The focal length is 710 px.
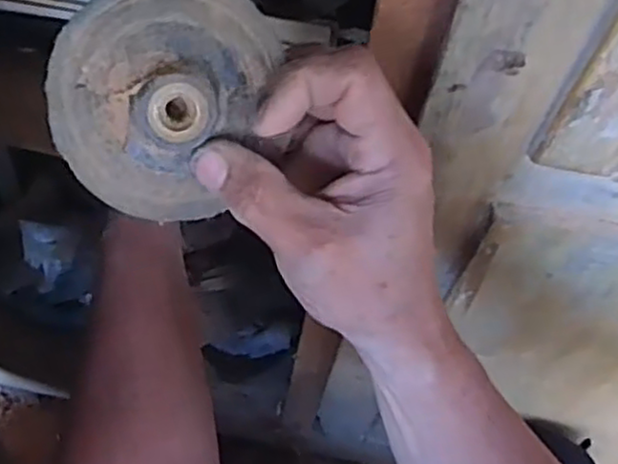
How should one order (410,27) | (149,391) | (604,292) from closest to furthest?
1. (410,27)
2. (149,391)
3. (604,292)

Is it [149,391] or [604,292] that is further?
[604,292]

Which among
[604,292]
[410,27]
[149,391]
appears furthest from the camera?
[604,292]

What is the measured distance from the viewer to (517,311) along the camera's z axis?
48.3cm

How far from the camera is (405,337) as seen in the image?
11.73 inches

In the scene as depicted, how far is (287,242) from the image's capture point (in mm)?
269

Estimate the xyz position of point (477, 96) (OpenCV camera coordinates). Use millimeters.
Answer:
(74, -60, 331)

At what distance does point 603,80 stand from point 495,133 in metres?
0.057

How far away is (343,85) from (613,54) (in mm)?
112

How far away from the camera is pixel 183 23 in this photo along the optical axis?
0.260 metres

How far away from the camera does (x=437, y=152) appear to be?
0.365 metres

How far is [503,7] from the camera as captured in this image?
11.42 inches

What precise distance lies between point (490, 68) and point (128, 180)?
0.160 m

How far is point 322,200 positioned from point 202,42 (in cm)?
7.3

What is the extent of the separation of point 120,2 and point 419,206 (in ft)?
0.436

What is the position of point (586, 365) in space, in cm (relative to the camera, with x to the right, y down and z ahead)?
(20.0, 9.8, 53.3)

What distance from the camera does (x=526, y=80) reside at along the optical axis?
12.66 inches

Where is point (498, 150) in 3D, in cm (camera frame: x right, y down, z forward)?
(9.1, -3.9, 36.0)

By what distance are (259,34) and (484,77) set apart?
0.352ft

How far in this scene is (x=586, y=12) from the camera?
291 millimetres

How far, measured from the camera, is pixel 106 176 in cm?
27.5

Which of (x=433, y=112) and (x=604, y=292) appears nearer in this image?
(x=433, y=112)
